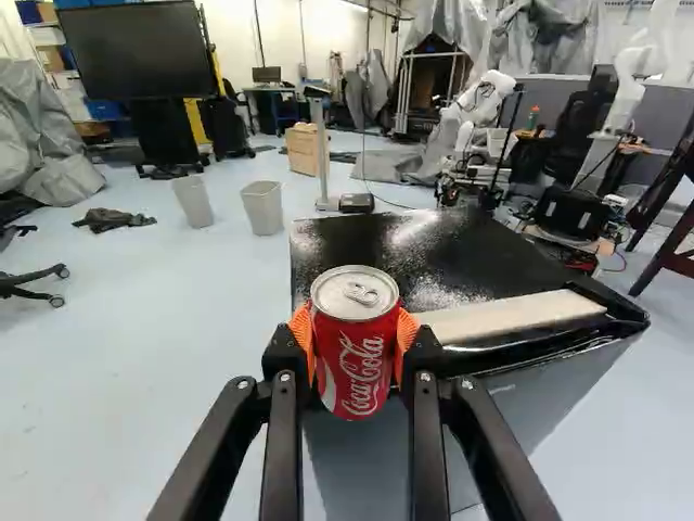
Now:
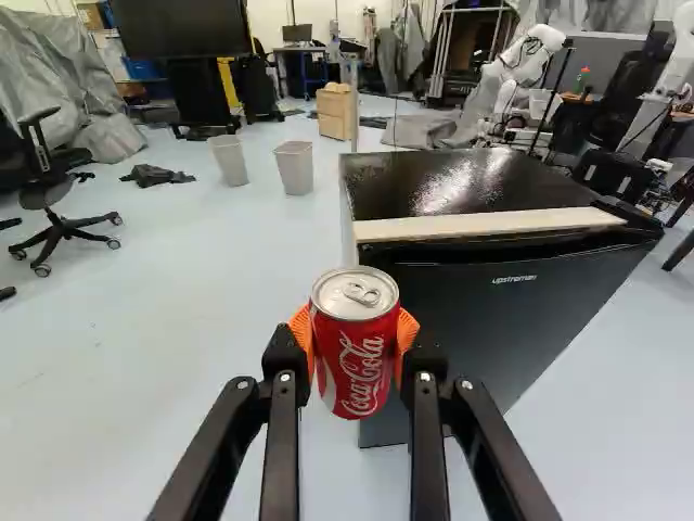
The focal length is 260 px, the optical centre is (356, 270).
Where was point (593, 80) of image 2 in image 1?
[544, 118]
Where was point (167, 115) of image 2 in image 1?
[131, 154]
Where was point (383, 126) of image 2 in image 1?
[352, 161]
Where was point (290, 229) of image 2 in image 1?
[257, 274]
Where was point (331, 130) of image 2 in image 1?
[301, 166]
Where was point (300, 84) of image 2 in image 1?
[272, 121]
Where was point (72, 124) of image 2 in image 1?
[22, 168]
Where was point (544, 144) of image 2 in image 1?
[505, 180]
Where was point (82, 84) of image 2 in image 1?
[37, 126]
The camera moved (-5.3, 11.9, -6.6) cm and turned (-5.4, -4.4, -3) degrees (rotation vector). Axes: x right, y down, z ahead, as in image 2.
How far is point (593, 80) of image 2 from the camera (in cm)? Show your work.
Match in image 1: (544, 118)
Lens distortion: too large to triangulate
Depth ≈ 251.7 cm
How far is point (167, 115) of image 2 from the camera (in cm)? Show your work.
Match in image 1: (131, 154)
Lens distortion: small
With the camera's turn undone = (131, 154) rotated by (5.4, 4.4, 3) degrees = (161, 120)
Disparity in x = 161 − 167 = -6 px, too small to triangulate
Depth ≈ 465.8 cm
